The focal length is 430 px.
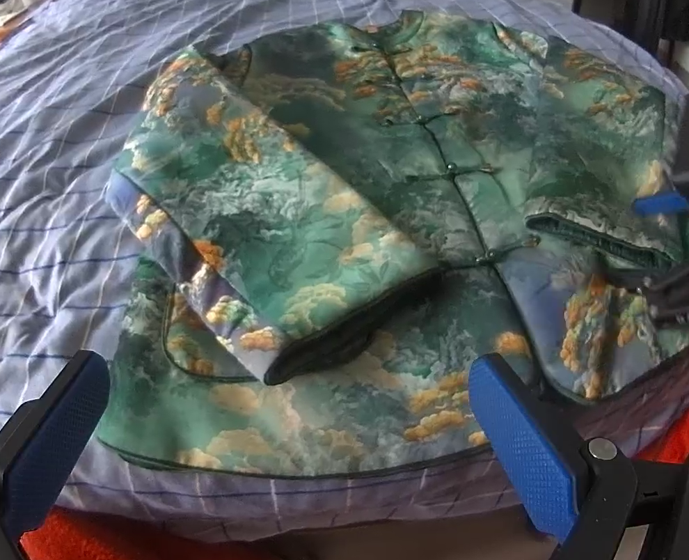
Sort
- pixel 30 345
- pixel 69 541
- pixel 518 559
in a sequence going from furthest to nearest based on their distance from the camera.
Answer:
pixel 518 559
pixel 30 345
pixel 69 541

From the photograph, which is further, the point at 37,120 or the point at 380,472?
the point at 37,120

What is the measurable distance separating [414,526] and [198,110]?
0.728 meters

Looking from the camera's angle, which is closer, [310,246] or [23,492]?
[23,492]

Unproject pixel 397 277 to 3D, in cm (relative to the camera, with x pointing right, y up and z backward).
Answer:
(3.4, 0.1, -27.3)

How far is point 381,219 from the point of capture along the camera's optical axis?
1.034 feet

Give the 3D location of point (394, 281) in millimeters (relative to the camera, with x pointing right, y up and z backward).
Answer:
(32, -1, -271)

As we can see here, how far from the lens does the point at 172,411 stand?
23.8 centimetres

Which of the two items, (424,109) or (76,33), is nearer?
(424,109)

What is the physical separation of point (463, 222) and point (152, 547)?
1.243 feet

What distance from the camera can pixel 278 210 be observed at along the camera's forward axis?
0.314 m

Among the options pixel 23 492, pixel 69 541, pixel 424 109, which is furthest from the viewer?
pixel 424 109

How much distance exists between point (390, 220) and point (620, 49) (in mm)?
645

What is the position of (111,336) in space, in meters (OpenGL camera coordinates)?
(-0.177, -0.047, -0.294)

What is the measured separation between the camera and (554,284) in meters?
0.283

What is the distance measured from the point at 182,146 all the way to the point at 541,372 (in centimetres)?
33.6

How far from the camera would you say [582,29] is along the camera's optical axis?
62.0 cm

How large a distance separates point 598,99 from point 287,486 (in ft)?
1.584

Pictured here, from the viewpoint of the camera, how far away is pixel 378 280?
0.887 feet

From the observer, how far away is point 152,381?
248 mm

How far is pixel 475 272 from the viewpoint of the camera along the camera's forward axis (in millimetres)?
301

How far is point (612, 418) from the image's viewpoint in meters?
0.286

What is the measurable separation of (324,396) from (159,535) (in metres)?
0.230
